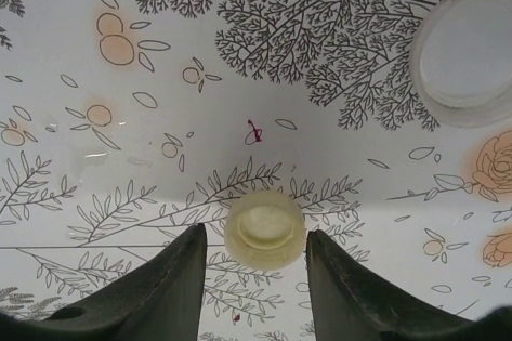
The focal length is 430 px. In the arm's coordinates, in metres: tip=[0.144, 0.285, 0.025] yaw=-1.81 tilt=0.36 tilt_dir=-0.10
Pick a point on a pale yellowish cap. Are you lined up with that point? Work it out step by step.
Pale yellowish cap: at (264, 230)
Spot straight below the gripper: (258, 216)
Error right in the image ≈ 0.002 m
Error up in the image ≈ -0.006 m
Image right, in the arm's axes = (cos(yaw), sin(yaw)) = (cos(-1.81), sin(-1.81)) = (-0.237, -0.972)
Image up, in the arm's axes = (-sin(yaw), cos(yaw)) = (0.972, -0.237)
Move = error right × image right + error up × image up = 0.002 × (-0.237, -0.972) + (-0.006) × (0.972, -0.237) = (-0.006, -0.001) m
Goal = tip + move = (0.144, 0.285) + (-0.006, -0.001) = (0.138, 0.284) m
Distance to move = √((-0.006)² + (-0.001)²) = 0.006 m
Lined up (within 0.02 m)? 0.006 < 0.02, so yes
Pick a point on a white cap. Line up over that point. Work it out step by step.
White cap: at (486, 52)
Spot straight below the gripper: (258, 216)
Error right in the image ≈ 0.069 m
Error up in the image ≈ 0.061 m
Image right, in the arm's axes = (cos(yaw), sin(yaw)) = (cos(-1.81), sin(-1.81)) = (-0.237, -0.972)
Image up, in the arm's axes = (-sin(yaw), cos(yaw)) = (0.972, -0.237)
Move = error right × image right + error up × image up = 0.069 × (-0.237, -0.972) + 0.061 × (0.972, -0.237) = (0.043, -0.082) m
Goal = tip + move = (0.144, 0.285) + (0.043, -0.082) = (0.187, 0.203) m
Distance to move = √(0.043² + (-0.082)²) = 0.093 m
Lined up before moving (within 0.02 m)? 0.093 ≥ 0.02, so no
